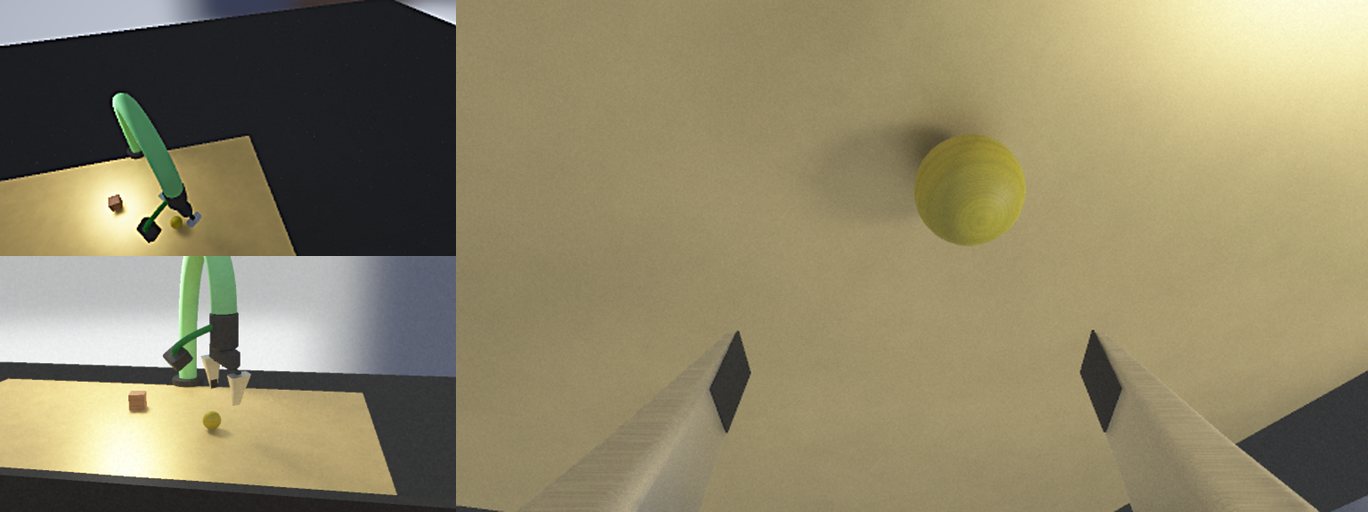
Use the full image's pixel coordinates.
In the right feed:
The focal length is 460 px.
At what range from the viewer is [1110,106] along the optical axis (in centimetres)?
17.4

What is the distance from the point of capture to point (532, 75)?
141 millimetres

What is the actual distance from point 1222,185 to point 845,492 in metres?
0.303

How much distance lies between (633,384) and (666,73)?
163 millimetres

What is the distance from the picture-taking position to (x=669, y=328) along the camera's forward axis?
21.2cm

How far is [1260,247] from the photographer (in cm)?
23.2

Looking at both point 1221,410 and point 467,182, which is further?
point 1221,410

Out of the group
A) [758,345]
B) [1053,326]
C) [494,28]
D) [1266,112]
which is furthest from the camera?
[1053,326]

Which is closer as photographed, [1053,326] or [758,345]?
[758,345]

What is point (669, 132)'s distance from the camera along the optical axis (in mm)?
158

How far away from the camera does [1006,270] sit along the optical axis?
0.716 ft

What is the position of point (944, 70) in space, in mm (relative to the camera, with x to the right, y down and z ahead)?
(11, -64, 157)

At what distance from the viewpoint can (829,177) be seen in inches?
6.93

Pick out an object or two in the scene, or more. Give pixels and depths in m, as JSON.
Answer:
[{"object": "ball", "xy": [969, 190], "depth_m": 0.145}]

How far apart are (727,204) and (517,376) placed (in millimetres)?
145

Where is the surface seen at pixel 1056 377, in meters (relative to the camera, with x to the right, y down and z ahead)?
(0.088, 0.074, 0.277)

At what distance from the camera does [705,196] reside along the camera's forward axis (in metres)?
0.174

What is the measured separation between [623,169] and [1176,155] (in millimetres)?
216
